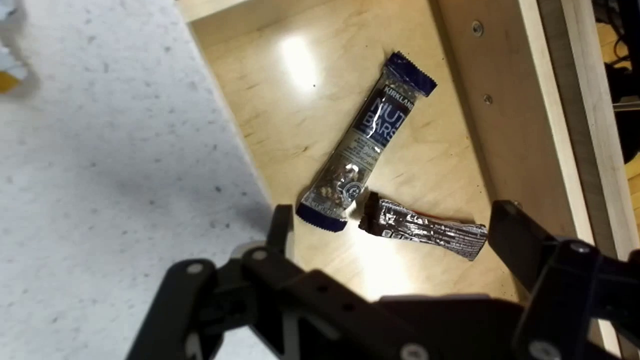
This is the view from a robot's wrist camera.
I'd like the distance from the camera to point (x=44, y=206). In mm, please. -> 143 mm
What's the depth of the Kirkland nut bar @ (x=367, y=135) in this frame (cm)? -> 30 cm
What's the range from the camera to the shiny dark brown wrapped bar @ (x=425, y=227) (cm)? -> 32 cm
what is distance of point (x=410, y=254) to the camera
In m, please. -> 0.35 m
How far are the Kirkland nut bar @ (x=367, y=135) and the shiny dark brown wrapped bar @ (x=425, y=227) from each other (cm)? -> 10 cm
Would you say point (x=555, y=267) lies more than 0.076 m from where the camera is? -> yes
